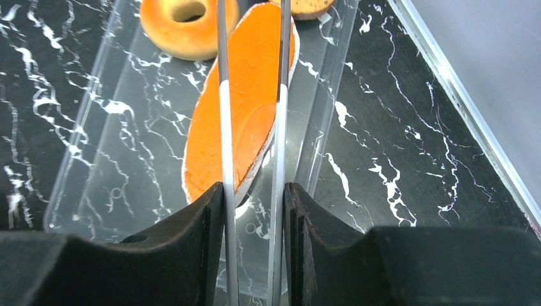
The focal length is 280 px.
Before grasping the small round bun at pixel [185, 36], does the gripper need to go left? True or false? True
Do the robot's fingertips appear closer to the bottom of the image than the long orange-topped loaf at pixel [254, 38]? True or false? True
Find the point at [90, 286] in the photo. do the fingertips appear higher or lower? Higher
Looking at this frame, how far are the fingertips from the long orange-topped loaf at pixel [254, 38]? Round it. Approximately 16 centimeters
